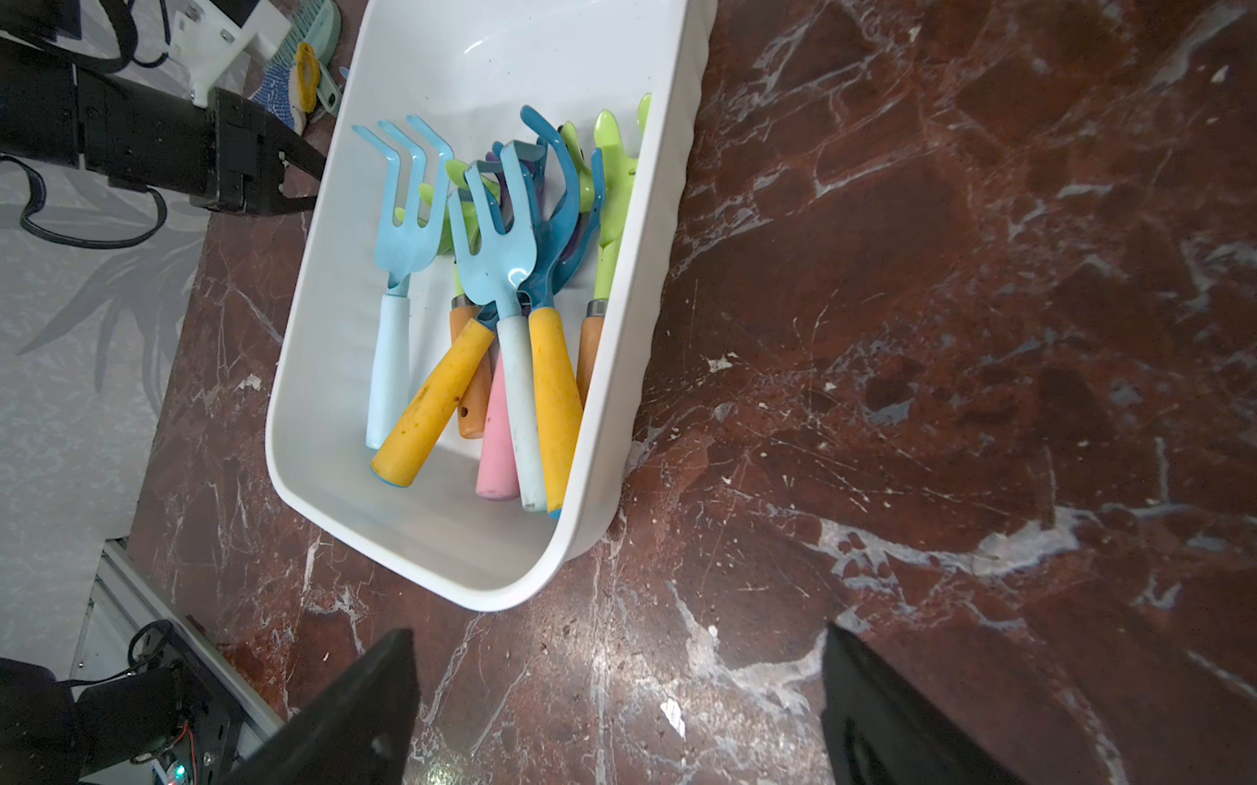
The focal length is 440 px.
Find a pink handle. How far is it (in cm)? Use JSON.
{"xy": [495, 481], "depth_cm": 25.0}
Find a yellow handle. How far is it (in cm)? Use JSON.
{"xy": [412, 439], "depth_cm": 25.2}
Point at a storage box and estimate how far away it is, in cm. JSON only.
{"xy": [455, 63], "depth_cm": 34.4}
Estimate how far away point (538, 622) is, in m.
0.26
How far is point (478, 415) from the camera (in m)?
0.27
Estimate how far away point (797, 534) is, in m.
0.20
